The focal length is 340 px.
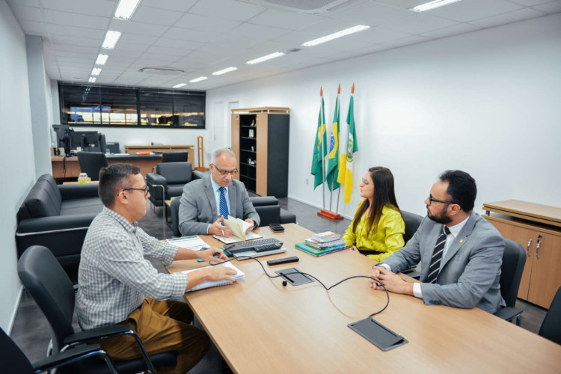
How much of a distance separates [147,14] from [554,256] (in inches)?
184

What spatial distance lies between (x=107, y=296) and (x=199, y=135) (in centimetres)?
1145

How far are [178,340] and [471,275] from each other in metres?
1.47

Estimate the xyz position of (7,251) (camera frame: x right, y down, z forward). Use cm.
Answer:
(-217, 51, 272)

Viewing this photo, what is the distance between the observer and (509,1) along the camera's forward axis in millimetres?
3066

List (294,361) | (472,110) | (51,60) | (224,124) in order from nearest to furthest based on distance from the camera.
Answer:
(294,361), (472,110), (51,60), (224,124)

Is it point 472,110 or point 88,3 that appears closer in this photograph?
point 88,3

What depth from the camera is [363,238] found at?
8.73 feet

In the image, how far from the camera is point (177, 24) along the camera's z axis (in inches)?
165

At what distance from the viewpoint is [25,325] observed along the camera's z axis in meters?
2.69

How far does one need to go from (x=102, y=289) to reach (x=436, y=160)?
4.31 metres

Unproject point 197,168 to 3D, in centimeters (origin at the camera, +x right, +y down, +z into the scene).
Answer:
(-304, -67, 1255)

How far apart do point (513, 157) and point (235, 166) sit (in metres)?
3.11

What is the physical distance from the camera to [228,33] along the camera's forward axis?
178 inches

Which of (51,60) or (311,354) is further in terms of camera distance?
(51,60)

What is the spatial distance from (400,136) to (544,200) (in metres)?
2.05

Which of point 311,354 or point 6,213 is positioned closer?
point 311,354

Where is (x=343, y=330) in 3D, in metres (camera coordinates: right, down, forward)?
(0.26, 0.59, 1.41)

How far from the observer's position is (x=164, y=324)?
1691 mm

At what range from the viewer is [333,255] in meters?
2.29

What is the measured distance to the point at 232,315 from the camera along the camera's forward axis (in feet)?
4.93

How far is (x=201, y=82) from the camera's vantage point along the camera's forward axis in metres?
9.98

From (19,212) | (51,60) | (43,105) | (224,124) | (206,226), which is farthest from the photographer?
(224,124)
